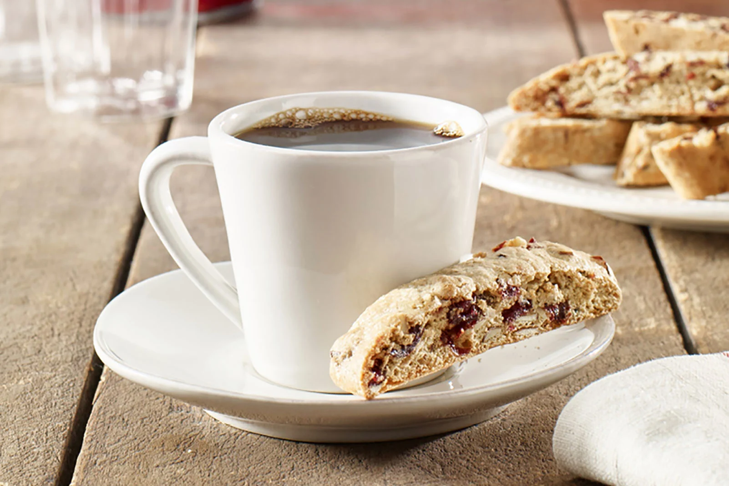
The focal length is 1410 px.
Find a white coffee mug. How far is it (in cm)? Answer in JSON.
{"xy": [320, 222], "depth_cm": 41.5}
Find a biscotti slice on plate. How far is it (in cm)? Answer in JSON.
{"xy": [469, 312], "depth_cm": 41.4}
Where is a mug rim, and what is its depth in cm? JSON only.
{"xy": [328, 153], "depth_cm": 40.4}
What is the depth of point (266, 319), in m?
0.437
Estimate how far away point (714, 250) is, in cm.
57.7
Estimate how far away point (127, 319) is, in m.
0.457
